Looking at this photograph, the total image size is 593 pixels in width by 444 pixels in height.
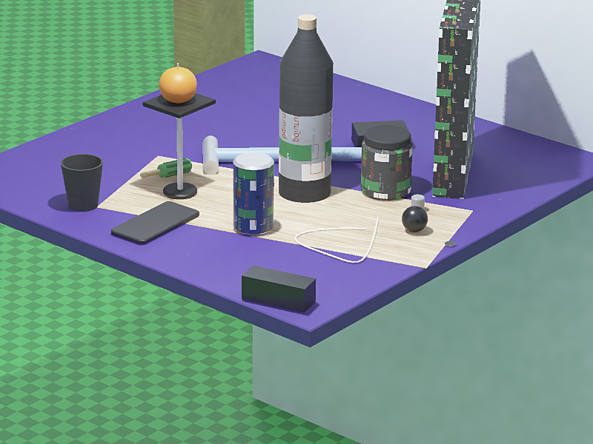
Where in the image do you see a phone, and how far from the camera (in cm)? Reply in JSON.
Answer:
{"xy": [155, 223], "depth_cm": 361.7}

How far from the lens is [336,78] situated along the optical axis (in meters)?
4.240

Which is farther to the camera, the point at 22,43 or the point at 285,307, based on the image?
the point at 22,43

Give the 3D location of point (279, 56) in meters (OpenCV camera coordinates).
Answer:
(-0.034, -0.323, 4.345)

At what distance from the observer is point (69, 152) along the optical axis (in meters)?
3.900

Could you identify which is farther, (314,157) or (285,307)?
(314,157)

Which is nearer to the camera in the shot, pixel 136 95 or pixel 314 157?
pixel 314 157

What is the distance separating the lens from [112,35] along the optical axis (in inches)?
264.65

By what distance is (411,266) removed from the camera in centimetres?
350.2

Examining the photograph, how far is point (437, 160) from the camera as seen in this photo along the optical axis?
3717 millimetres

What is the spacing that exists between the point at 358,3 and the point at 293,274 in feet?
3.068

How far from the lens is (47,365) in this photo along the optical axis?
190.13 inches

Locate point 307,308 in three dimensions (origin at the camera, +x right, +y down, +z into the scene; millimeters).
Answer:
(17, 131, 3364)

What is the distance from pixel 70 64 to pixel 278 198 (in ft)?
9.406

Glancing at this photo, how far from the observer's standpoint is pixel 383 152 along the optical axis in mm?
3689

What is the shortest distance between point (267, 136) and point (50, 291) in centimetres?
132.6

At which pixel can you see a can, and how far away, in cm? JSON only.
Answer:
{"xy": [253, 194], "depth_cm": 356.2}

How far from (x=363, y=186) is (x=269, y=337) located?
0.946 meters

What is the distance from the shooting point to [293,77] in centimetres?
362.9
